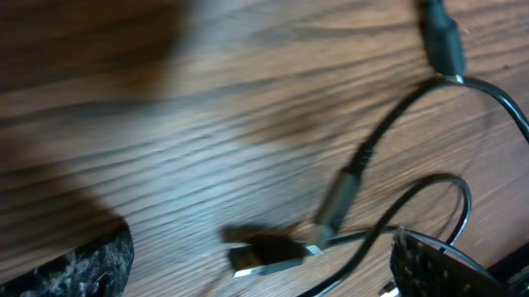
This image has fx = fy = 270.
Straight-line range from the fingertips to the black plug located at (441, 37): 101 millimetres.
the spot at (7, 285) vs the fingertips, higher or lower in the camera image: Lower.
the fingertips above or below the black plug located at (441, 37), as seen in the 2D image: Below.
